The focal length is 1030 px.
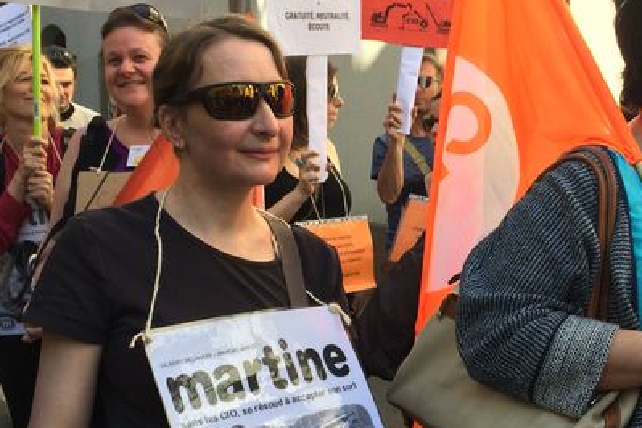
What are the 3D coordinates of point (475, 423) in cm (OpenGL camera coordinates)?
(26, -35, -172)

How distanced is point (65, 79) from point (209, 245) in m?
4.20

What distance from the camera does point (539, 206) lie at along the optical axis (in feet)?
5.68

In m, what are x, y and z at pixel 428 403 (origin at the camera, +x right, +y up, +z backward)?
(0.19, -0.34, -1.83)

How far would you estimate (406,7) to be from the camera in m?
5.14

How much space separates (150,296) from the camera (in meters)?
1.73

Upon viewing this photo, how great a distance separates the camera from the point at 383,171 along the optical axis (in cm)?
571

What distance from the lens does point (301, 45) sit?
443 centimetres

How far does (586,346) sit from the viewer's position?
1616mm

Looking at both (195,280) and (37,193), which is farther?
(37,193)

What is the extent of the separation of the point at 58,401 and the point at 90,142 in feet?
6.36

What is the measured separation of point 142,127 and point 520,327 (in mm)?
2164

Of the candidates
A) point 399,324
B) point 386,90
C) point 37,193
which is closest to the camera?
point 399,324

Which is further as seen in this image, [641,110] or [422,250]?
[422,250]

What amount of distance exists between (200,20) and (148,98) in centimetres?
156

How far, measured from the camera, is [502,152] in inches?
96.8

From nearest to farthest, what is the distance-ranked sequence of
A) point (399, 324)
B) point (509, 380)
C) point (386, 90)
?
point (509, 380) → point (399, 324) → point (386, 90)

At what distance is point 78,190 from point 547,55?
173cm

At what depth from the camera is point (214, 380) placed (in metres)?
1.64

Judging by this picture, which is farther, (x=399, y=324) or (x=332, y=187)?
(x=332, y=187)

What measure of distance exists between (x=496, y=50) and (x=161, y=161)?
109 cm

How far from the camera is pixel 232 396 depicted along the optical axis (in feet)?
5.38

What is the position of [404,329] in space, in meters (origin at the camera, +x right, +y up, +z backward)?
(0.22, -0.31, -2.76)
